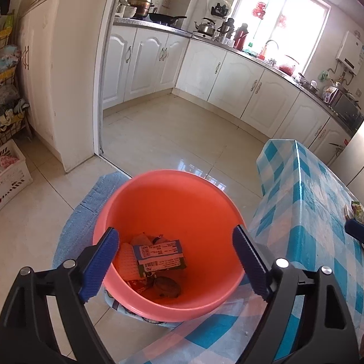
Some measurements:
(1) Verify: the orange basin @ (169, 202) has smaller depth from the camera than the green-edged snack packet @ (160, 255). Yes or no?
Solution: Yes
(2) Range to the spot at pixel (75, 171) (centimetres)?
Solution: Approximately 80 centimetres.
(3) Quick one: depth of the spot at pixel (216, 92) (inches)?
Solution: That's 64 inches.
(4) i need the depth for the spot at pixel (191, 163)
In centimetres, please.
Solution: 112 centimetres or so.
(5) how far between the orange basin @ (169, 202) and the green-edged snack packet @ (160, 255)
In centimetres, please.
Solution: It comes to 15 centimetres.
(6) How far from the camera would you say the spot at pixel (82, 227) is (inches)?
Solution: 8 inches from the camera.
